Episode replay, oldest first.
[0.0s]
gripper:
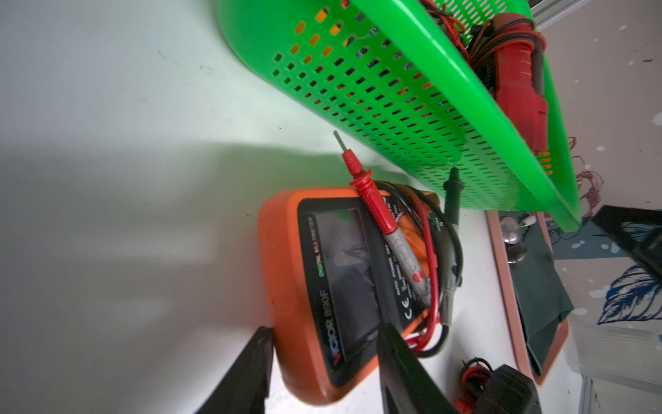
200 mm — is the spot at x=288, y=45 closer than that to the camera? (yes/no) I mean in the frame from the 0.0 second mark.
yes
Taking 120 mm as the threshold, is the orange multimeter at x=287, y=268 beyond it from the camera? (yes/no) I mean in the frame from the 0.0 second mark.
no
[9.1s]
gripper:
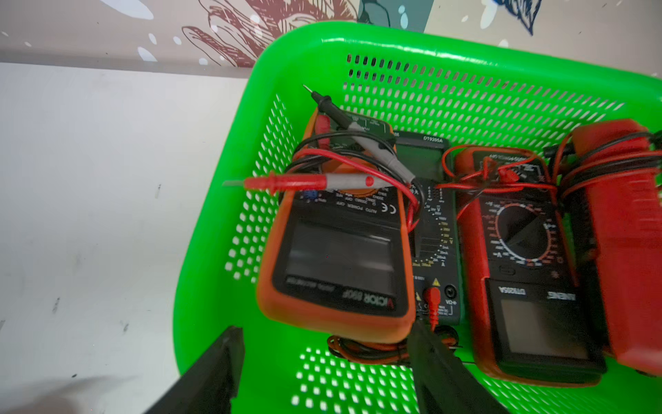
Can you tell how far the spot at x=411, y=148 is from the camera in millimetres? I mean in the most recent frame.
235 mm
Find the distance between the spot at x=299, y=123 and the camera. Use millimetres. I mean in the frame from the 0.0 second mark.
159 mm
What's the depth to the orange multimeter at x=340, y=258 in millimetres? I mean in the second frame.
127 mm
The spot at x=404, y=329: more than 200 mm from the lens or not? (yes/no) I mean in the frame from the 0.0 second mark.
no
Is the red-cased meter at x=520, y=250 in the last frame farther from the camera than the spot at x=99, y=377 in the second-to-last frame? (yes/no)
yes
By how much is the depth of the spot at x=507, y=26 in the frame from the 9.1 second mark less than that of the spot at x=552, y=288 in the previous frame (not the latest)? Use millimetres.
113 mm
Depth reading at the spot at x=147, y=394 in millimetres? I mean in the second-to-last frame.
90 mm
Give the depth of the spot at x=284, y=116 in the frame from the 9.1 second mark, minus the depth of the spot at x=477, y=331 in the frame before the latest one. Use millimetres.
-58 mm
